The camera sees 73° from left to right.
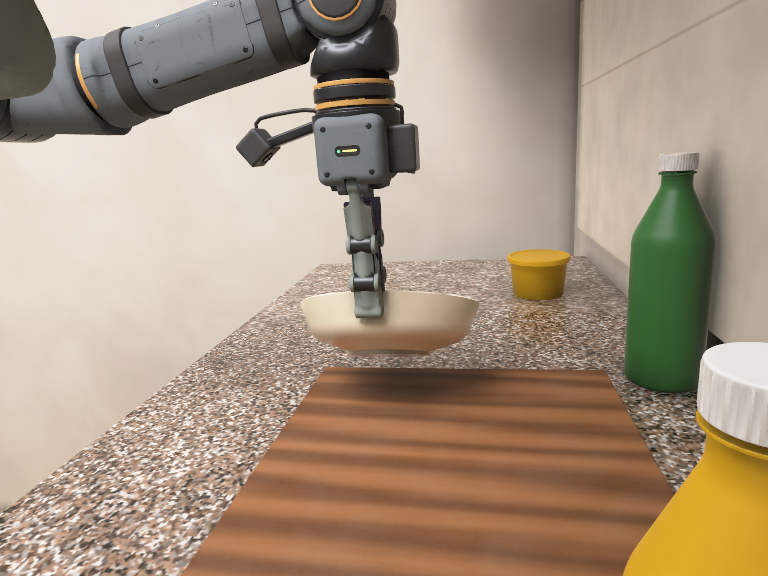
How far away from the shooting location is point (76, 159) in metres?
1.481

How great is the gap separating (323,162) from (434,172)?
3.225 ft

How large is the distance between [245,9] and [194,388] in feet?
1.404

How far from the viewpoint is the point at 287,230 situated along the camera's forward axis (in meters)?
1.433

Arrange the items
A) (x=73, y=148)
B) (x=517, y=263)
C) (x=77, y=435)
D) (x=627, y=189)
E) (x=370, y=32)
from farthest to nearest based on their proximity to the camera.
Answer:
1. (x=77, y=435)
2. (x=73, y=148)
3. (x=517, y=263)
4. (x=627, y=189)
5. (x=370, y=32)

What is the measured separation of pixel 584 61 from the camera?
41.65 inches

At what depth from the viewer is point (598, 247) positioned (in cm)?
105.6

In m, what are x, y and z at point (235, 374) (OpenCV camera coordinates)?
(-0.189, 0.110, 0.658)

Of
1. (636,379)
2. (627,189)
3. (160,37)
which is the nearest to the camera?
(160,37)

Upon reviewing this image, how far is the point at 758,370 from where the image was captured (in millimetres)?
133

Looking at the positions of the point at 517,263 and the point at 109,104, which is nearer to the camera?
the point at 109,104

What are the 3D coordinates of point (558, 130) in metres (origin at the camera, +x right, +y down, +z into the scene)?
(0.422, -0.381, 1.254)

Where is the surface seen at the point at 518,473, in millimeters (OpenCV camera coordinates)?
(104, 143, 400)

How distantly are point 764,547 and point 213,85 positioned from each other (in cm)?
42.5

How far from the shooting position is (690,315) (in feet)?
1.664

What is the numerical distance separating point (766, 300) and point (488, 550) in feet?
0.980

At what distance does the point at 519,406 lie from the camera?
1.644 ft

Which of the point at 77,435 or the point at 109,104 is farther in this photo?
the point at 77,435

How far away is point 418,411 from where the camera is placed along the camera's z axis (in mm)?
505

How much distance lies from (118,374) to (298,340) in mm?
1161

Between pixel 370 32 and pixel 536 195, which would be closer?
pixel 370 32

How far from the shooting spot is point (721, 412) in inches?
5.33

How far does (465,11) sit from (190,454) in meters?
1.153
